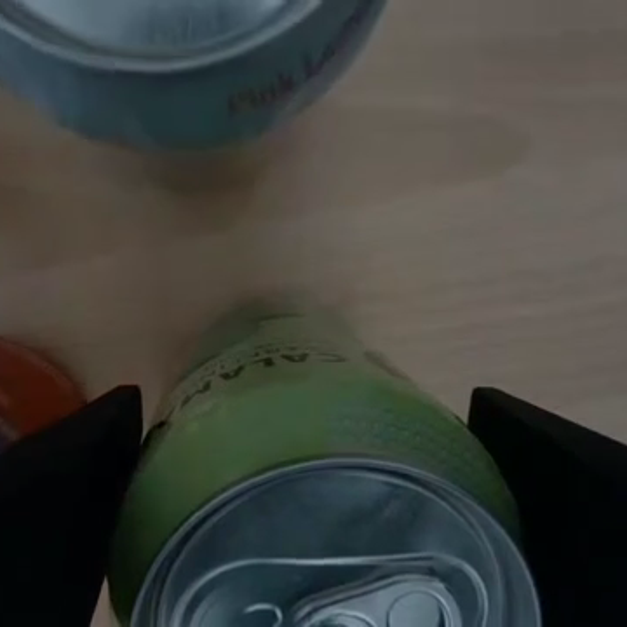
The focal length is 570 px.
What 3D move, in the hand's own frame, puts the fingertips on the pale green can at pixel (291,399)? Head 5mm to the left, 18mm up and 27mm back.
What's the offset between my fingertips and the slim blue can at pixel (175,75), per axis of my own frame? The move is 20mm to the left, 60mm up and 26mm back.
Estimate how far from the lens the green canned beverage at pixel (321,512) is. Roughly 71mm from the viewpoint.
